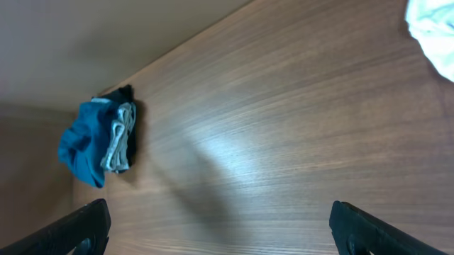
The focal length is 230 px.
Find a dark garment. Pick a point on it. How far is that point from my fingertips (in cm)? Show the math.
Where the fingertips would meet: at (224, 211), depth ~ 9.5 cm
Dark garment: at (86, 138), depth ~ 66.5 cm
Forward = object depth - fingertip depth = 66.5 - 9.5 = 57.0 cm
Right of the fingertips ~ -40.3 cm
Down from the fingertips ~ 0.0 cm
Total distance = sqrt(forward**2 + right**2 + down**2) = sqrt(57.0**2 + (-40.3)**2 + 0.0**2) = 69.8 cm
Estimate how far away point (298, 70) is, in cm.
43.6
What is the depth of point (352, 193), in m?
0.36
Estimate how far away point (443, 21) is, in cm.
31.8
